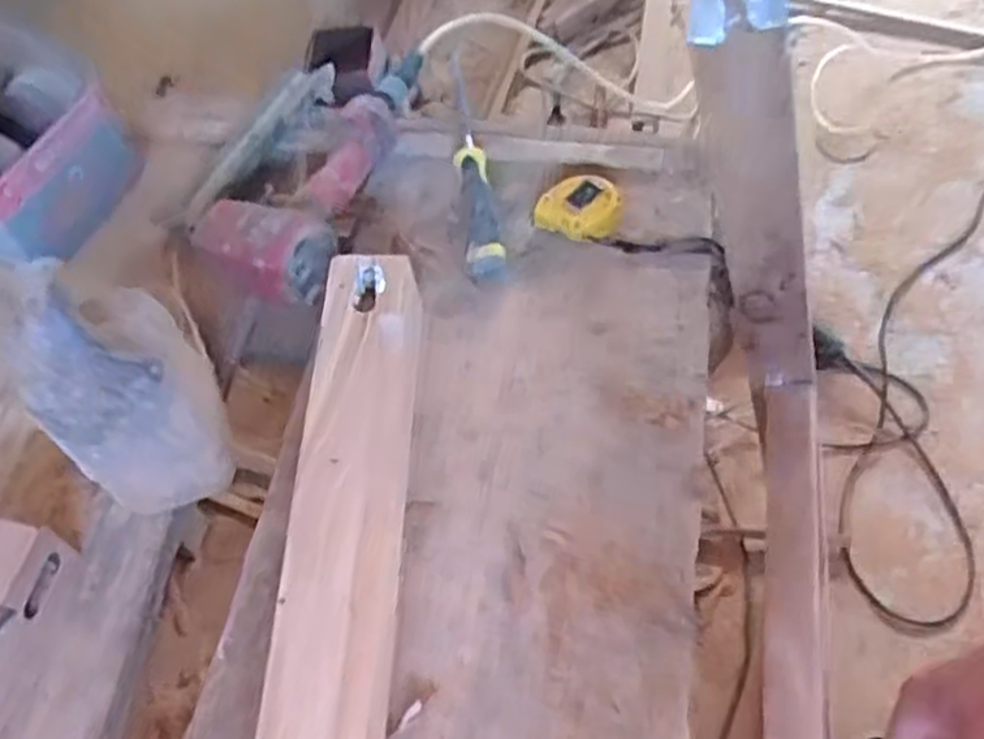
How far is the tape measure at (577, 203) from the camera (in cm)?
75.7
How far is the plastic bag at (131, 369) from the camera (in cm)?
58.0
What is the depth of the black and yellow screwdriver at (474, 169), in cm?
79.3
